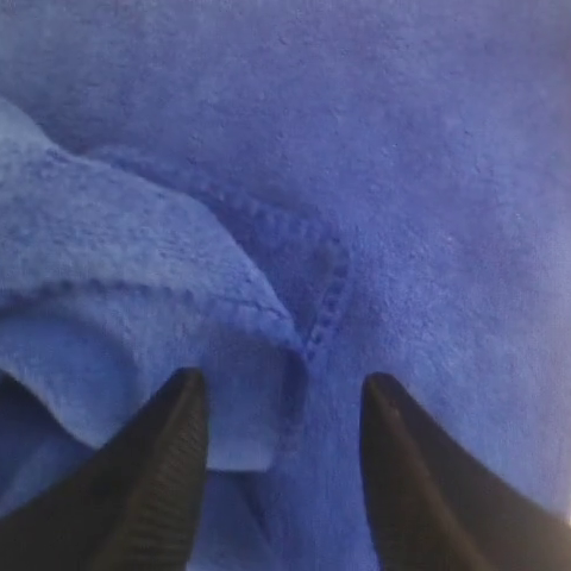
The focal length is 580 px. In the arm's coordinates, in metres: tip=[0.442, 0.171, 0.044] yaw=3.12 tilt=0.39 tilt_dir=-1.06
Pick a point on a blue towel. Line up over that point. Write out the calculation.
Blue towel: at (380, 183)
Where the gripper would land: (296, 390)
Gap right in the picture ~ 0.018 m
Gap up in the picture ~ 0.051 m
Picture right, in the arm's axes = (cos(yaw), sin(yaw)) = (cos(3.12), sin(3.12)) = (-1.000, 0.022)
Picture up, in the arm's axes = (-sin(yaw), cos(yaw)) = (-0.022, -1.000)
Move = gap right * picture right + gap up * picture up = 0.018 * (-1.000, 0.022) + 0.051 * (-0.022, -1.000) = (-0.019, -0.051) m
Target = tip + move = (0.442, 0.171) + (-0.019, -0.051) = (0.423, 0.120) m
Length of the move = sqrt((-0.019)**2 + (-0.051)**2) = 0.054 m
Lined up already (within 0.02 m)? 0.054 >= 0.02, so no
